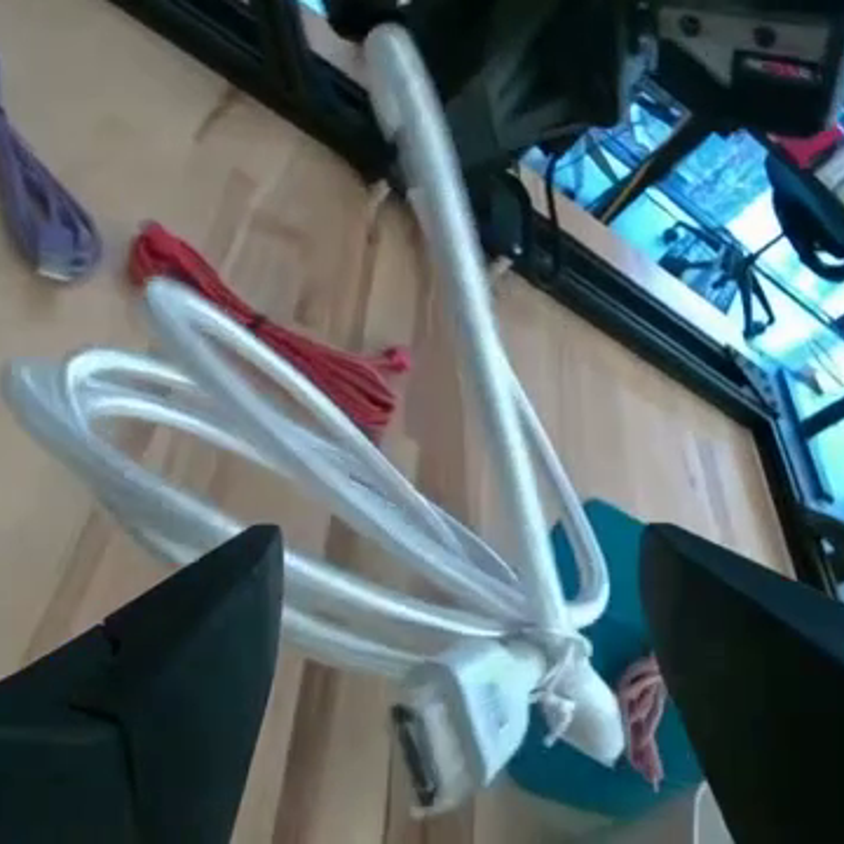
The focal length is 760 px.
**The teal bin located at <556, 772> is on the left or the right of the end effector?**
right

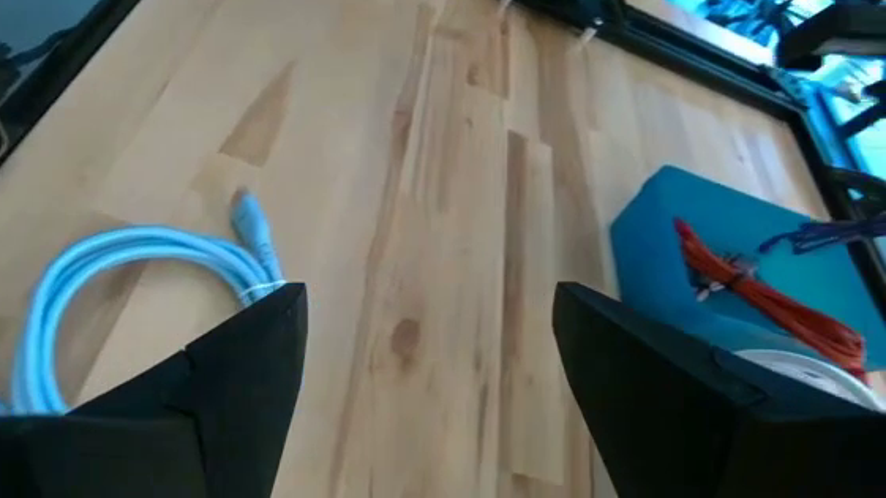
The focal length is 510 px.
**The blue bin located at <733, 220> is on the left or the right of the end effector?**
right

